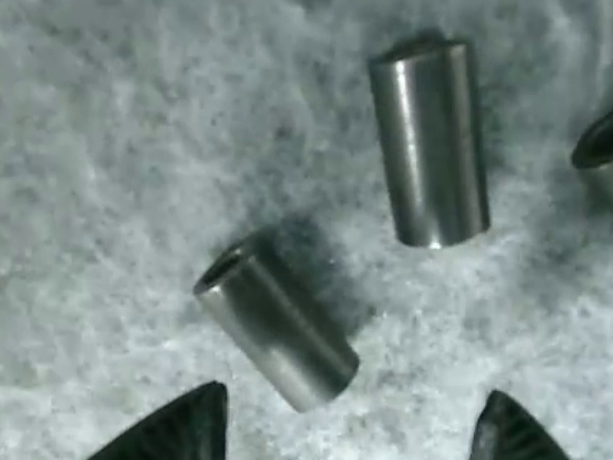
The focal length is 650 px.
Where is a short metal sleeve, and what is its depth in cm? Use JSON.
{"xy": [422, 81], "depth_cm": 10.9}
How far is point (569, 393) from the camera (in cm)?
14.4
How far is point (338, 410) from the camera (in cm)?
14.6
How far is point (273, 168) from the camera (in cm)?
12.5
